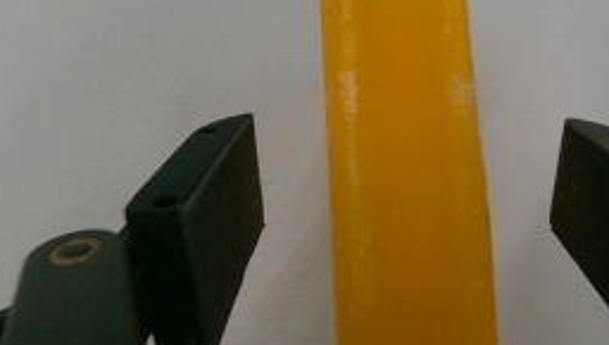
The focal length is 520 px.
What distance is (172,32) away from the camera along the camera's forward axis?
176 mm

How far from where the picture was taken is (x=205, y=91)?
17.1 centimetres

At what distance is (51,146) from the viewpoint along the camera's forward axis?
17.4cm

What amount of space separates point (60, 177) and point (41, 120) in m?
0.020

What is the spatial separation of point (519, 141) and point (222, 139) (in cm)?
10.1

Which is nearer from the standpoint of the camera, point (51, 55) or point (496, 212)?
point (496, 212)

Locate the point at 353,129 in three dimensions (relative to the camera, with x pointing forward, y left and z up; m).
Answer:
(0.095, -0.009, 0.008)

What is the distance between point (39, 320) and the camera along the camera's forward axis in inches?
2.59

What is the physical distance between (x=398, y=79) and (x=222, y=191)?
0.038m

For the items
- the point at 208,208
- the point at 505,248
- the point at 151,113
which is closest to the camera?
the point at 208,208

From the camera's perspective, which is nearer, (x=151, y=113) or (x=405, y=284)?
(x=405, y=284)

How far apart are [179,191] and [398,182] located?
0.037 metres

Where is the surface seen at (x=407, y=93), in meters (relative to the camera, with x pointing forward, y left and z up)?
(0.095, -0.019, 0.015)

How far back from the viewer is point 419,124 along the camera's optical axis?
9.3 cm

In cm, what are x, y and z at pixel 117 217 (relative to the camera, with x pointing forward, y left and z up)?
(16.8, 5.6, -1.4)

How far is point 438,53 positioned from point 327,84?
0.073 feet

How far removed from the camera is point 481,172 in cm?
9.2

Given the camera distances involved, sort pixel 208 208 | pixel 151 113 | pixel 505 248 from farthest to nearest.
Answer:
pixel 151 113 → pixel 505 248 → pixel 208 208

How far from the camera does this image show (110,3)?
0.591 ft

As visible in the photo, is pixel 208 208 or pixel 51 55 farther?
pixel 51 55

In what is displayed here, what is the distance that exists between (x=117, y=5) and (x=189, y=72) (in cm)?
3.4

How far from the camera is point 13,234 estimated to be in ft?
0.559

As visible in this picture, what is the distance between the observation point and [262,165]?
0.165m
